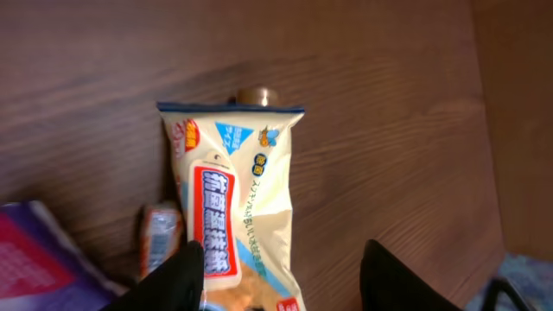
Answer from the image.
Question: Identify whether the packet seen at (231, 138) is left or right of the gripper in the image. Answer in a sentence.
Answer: With respect to the fingers, the packet seen at (231, 138) is located on the left.

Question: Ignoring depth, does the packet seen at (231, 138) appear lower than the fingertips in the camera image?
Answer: No.

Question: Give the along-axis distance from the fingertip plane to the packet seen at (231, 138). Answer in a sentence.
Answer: To be level with the packet seen at (231, 138), the gripper must still advance 147mm.

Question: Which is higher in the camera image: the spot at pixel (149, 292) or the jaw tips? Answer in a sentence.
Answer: In the camera image, the jaw tips appear higher than the spot at pixel (149, 292).

